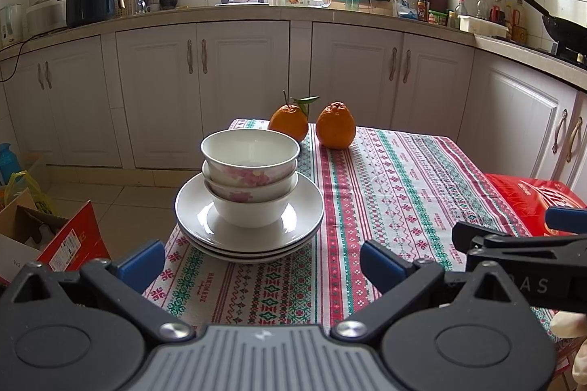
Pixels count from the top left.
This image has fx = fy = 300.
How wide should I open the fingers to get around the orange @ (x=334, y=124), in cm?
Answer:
7.8 cm
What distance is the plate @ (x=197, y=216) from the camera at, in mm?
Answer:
364 mm
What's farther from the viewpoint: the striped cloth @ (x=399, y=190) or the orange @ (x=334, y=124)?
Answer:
the orange
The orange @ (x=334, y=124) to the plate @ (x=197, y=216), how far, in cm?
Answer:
32.8 cm
